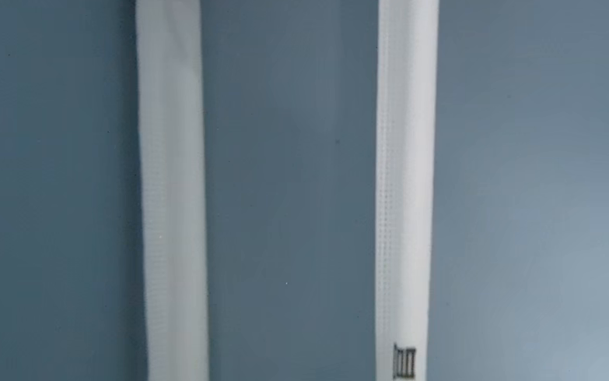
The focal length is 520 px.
<question>Tell me if pixel (531, 178) is beyond 200 mm from the camera.</question>
<answer>no</answer>
<question>What distance separates pixel (466, 1) from the camera? Report lengths in millimetres.</question>
<answer>107 mm</answer>
<question>What distance is pixel (372, 261) from the camera at? Report lengths in millimetres.</question>
<answer>107 mm</answer>
